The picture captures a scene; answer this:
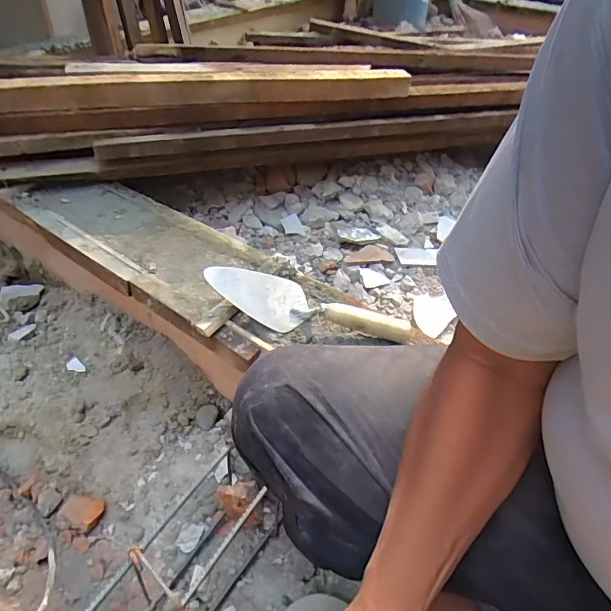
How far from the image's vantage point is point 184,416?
82.6 centimetres

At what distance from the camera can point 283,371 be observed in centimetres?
41.4

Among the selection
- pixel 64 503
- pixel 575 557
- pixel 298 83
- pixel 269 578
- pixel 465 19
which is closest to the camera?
pixel 575 557

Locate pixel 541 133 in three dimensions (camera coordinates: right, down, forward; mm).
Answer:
(123, -90, 225)

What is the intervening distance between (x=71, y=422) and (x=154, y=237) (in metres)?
0.386

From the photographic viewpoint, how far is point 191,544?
2.195 ft

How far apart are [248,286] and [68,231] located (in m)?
0.400

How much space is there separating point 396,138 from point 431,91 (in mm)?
135

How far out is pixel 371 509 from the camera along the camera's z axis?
0.383 meters

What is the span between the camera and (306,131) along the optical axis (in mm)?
991

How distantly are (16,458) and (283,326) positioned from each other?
601mm

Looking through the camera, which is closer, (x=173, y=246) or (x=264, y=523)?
(x=264, y=523)

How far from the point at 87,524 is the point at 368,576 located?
59.0cm

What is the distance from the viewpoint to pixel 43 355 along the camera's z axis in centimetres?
91.4

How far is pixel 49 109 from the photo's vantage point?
2.773ft

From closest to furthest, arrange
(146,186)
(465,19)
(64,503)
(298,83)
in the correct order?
1. (64,503)
2. (298,83)
3. (146,186)
4. (465,19)

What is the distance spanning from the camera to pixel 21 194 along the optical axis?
881 mm

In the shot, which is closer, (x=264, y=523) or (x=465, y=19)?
(x=264, y=523)

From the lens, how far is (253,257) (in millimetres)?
781

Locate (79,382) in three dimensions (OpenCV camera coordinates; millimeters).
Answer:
(-454, 156, 866)

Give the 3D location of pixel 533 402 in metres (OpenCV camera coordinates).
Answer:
(0.183, 0.078, 0.346)

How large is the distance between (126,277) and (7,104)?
436mm

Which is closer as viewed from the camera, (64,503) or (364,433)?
(364,433)
